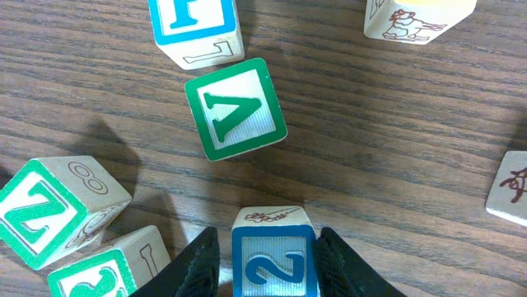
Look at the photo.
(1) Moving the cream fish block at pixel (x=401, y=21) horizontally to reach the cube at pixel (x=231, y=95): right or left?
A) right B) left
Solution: B
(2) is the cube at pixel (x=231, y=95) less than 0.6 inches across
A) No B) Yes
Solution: A
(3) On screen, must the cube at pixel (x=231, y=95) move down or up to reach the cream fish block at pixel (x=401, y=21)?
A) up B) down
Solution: A
